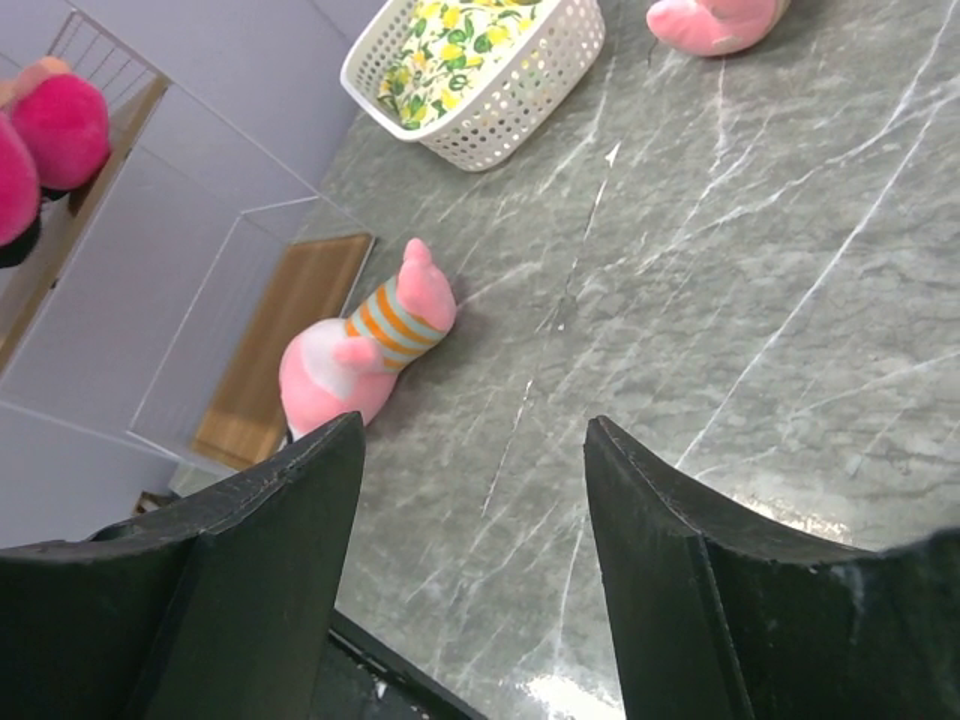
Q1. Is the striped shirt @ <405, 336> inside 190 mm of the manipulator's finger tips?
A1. No

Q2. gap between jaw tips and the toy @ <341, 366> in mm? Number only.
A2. 331

